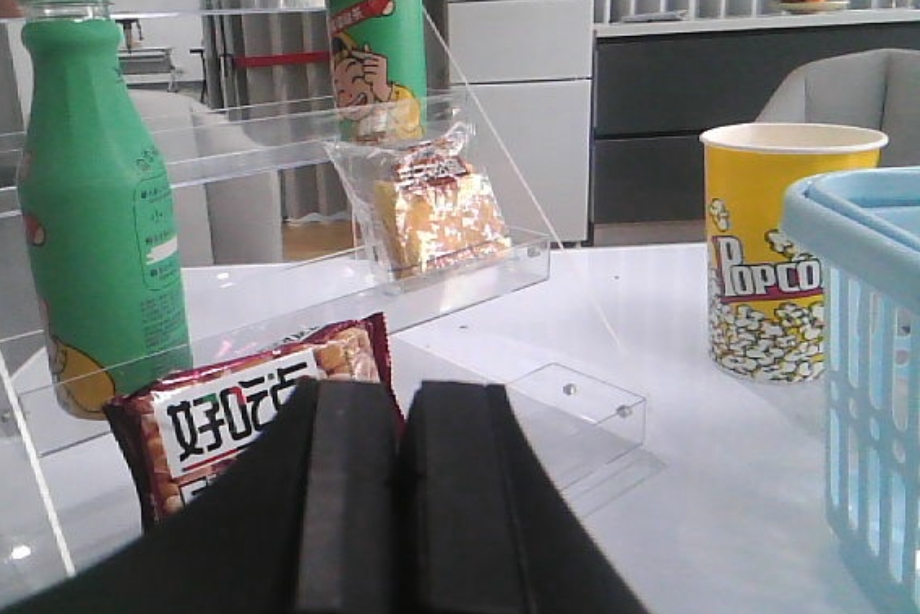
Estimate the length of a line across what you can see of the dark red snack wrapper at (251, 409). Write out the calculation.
Physical span ≈ 13.7 cm
Endpoints: (128, 464), (386, 350)
Apparent span = √((386 − 128)² + (464 − 350)²) = 282 px
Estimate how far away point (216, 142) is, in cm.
45.4
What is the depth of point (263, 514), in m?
0.082
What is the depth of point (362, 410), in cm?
10.9
